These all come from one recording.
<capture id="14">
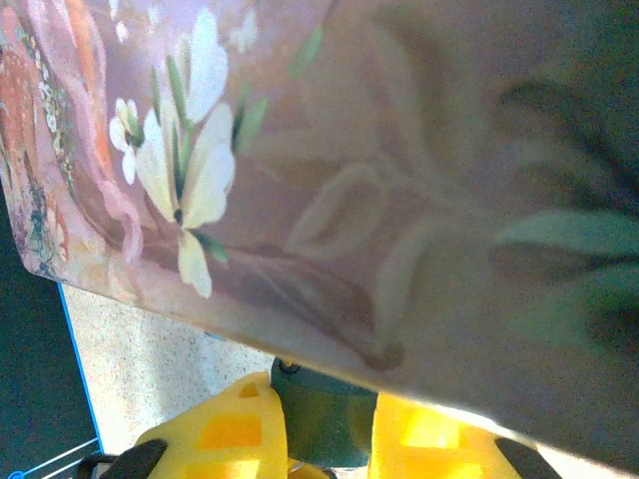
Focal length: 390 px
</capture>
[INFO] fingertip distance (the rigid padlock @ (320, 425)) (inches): 1.1
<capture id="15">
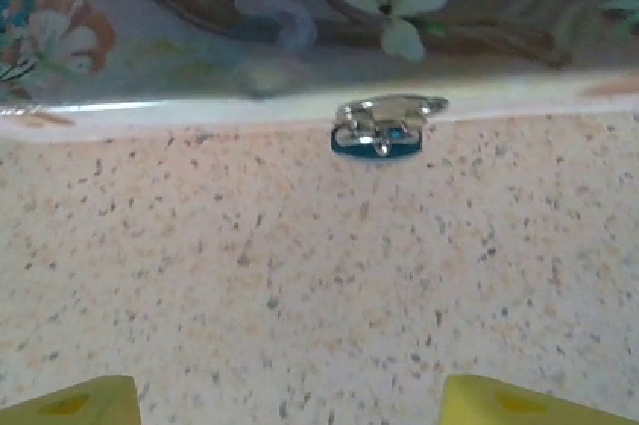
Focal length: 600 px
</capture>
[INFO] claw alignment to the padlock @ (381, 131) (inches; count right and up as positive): 0.9, 0.9
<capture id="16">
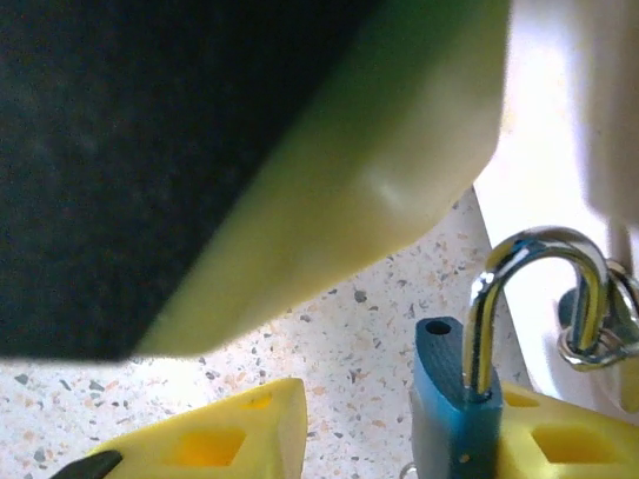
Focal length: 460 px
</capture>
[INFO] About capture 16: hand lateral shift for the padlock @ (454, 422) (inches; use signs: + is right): 0.4
